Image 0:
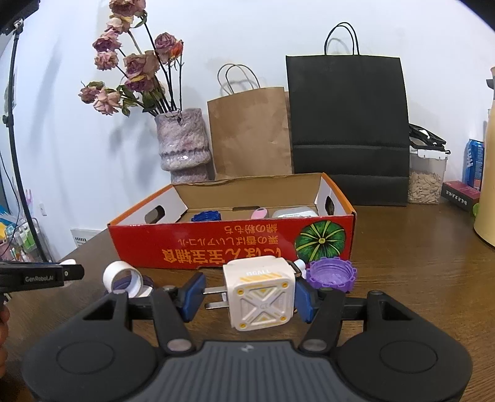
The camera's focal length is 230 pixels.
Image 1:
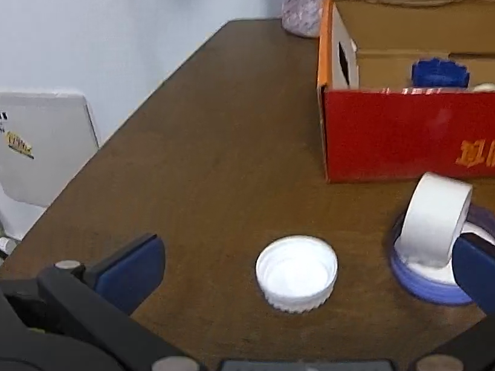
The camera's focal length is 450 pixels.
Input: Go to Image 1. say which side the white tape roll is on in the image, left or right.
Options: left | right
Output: right
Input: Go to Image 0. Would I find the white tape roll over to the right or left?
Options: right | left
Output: left
